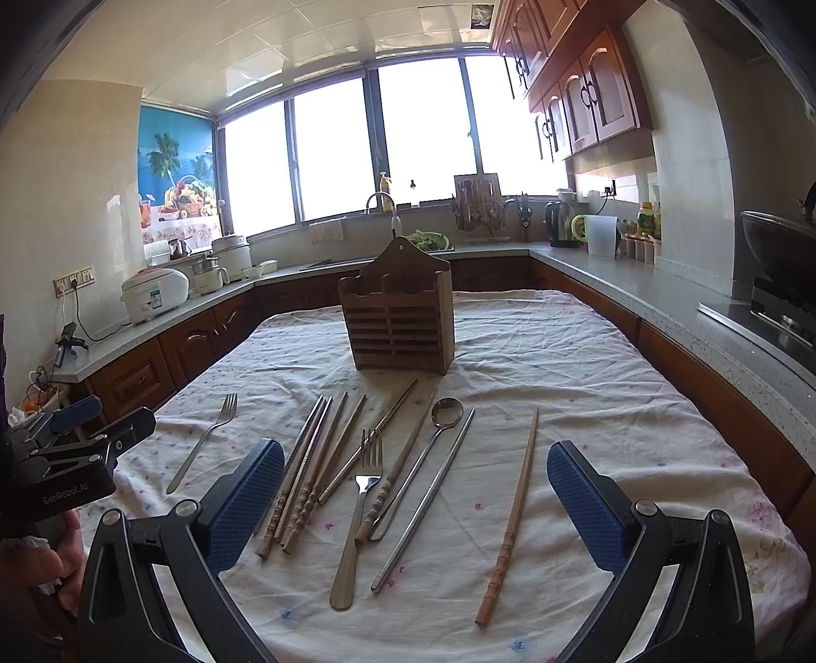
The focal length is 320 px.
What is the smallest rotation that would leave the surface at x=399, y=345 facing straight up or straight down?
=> 89°
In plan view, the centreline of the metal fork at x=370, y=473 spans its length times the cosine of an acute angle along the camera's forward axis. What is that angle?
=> 6°
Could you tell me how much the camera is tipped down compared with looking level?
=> 20°
